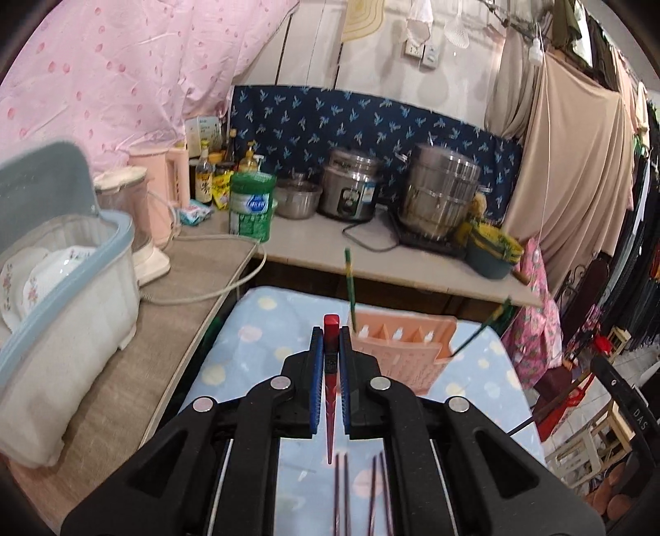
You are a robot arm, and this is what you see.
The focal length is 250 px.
Range to the spot at pixel (492, 132)? 1.003 metres
Which is further off, the spot at pixel (175, 369) or the spot at pixel (440, 268)? the spot at pixel (440, 268)
How far from the camera would you say the spot at pixel (354, 316) is? 0.371 metres
What is the distance between the spot at pixel (440, 268) and the spot at pixel (492, 132), measured point to point? 0.882 metres
What's the depth to the spot at pixel (516, 166)? 0.962 metres
